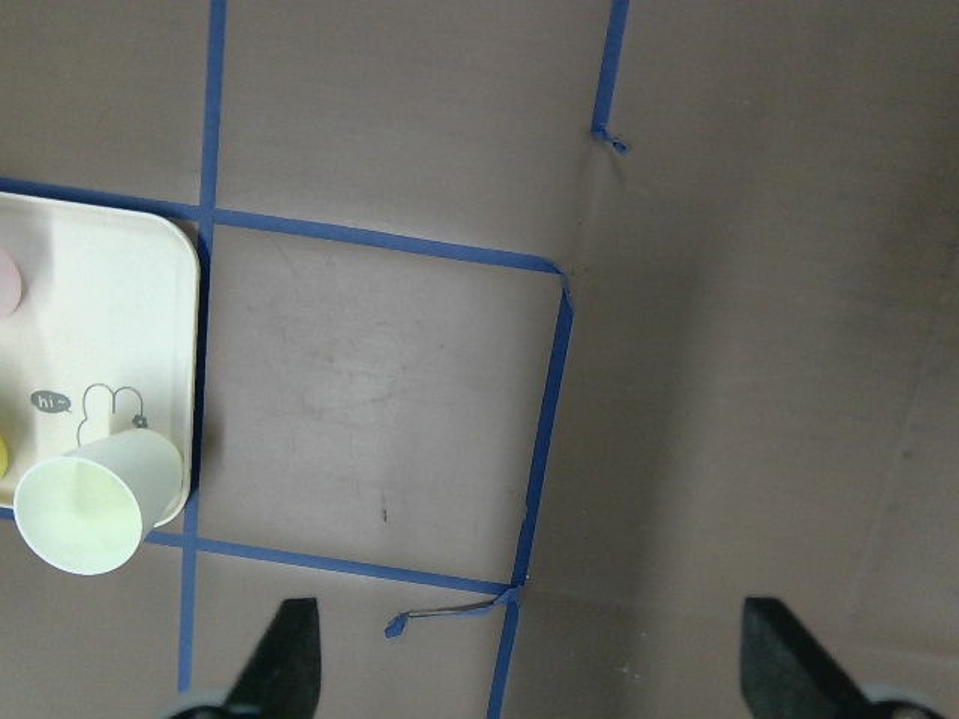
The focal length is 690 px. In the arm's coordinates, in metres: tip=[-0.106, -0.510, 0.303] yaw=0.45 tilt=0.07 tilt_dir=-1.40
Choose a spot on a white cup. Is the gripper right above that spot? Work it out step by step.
White cup: at (87, 502)
Going straight down, the gripper lands at: (513, 364)
Offset right in the image ~ -0.287 m
Offset up in the image ~ -0.086 m
Image right, in the arm's axes = (cos(yaw), sin(yaw)) = (cos(0.45), sin(0.45)) = (0.900, 0.435)
Image up, in the arm's axes = (-sin(yaw), cos(yaw)) = (-0.435, 0.900)
Move = offset right * image right + offset up * image up = -0.287 * (0.900, 0.435) + (-0.086) * (-0.435, 0.900) = (-0.221, -0.202) m
Target = tip + move = (-0.106, -0.510) + (-0.221, -0.202) = (-0.327, -0.712) m
Distance to move = sqrt((-0.221)**2 + (-0.202)**2) = 0.299 m
Lined up (within 0.02 m)? 0.299 >= 0.02, so no
